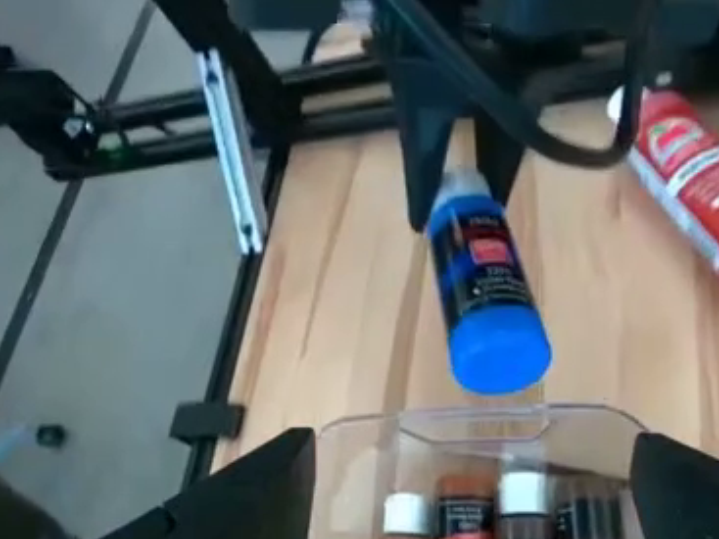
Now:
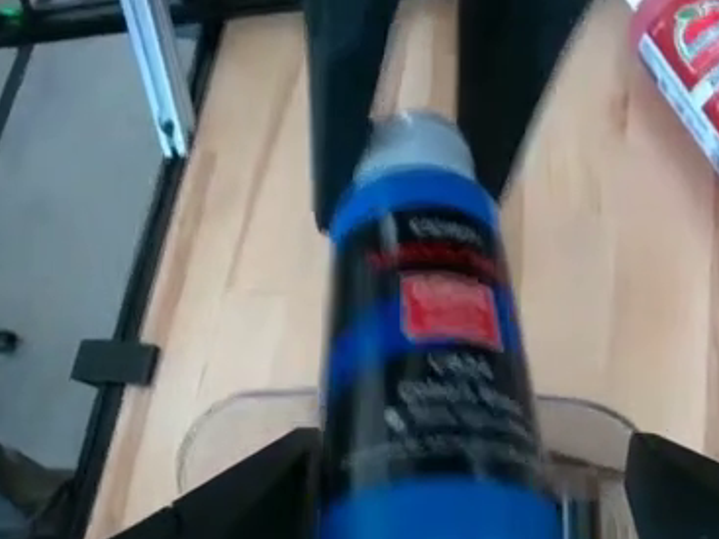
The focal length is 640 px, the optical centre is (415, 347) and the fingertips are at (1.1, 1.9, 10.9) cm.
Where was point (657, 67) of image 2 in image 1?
[640, 168]
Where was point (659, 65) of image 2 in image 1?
[641, 167]
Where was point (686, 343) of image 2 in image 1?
[681, 377]
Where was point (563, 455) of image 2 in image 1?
[574, 468]
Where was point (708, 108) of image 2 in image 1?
[680, 196]
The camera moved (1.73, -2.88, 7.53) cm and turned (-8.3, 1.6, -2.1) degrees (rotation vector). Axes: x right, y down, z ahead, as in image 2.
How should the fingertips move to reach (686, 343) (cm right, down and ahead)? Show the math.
In image 1: (681, 377)
Lens distortion: small
With the camera's turn undone = (681, 377) rotated by (8.3, -1.6, 2.1) degrees = (661, 294)
Shift in y = 294 - 343 = -49 px
Pixels from centre = 294 - 347 = -53 px
Depth = (focal length * move down - pixels from centre * move ahead) / shift = (640 * (-2.88) - (-53) * 7.53) / (-49) = (-1843.2 - (-399.09)) / (-49) = -1444.11 / (-49) = 29.5 cm
Right of the camera = (x - centre x) * depth / focal length = (686 - 415) * 29.5 / 640 = 12.5 cm
Down from the camera = (y - centre y) * depth / focal length = (343 - 347) * 29.5 / 640 = -0.2 cm
From the fingertips = (right, down, depth) - fingertips = (12.5, -0.2, 29.5) - (1.1, 1.9, 10.9) = (11.4, -2.1, 18.6) cm
Between the fingers? no
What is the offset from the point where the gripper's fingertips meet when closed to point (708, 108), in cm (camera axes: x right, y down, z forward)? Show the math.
In image 1: (680, 196)
Lens distortion: small
With the camera's turn undone = (680, 196) rotated by (8.3, -1.6, 2.1) degrees = (678, 106)
Shift in x = 678 - 708 = -30 px
Pixels from centre = 678 - 415 = 263 px
Depth = (focal length * move right - pixels from centre * move ahead) / shift = (640 * 1.73 - 263 * 7.53) / (-30) = (1107.2 - 1980.39) / (-30) = -873.19 / (-30) = 29.1 cm
Right of the camera = (x - centre x) * depth / focal length = (708 - 415) * 29.1 / 640 = 13.3 cm
Down from the camera = (y - centre y) * depth / focal length = (108 - 347) * 29.1 / 640 = -10.9 cm
From the fingertips = (right, down, depth) - fingertips = (13.3, -10.9, 29.1) - (1.1, 1.9, 10.9) = (12.2, -12.8, 18.2) cm
Between the fingers? no
